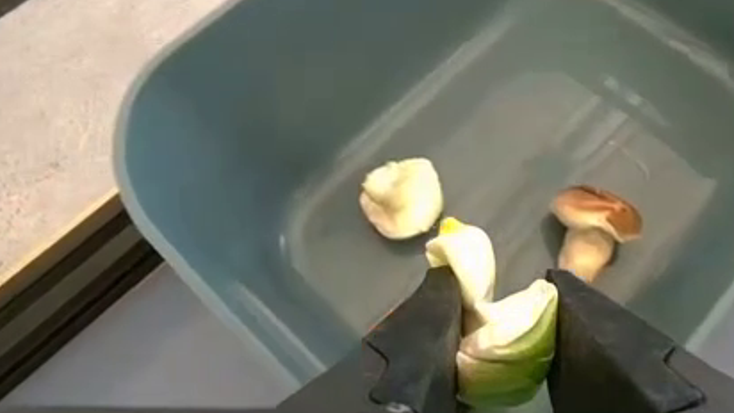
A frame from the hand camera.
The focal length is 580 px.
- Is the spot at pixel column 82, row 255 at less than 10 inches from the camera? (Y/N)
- Y
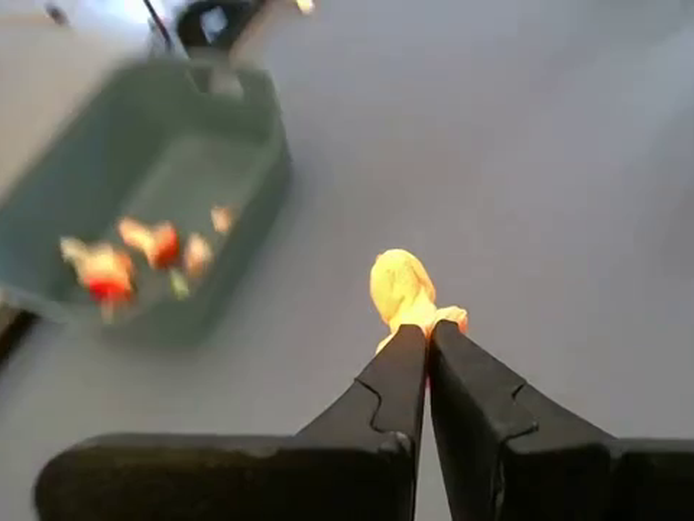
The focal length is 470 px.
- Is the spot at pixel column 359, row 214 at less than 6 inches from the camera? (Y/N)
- N
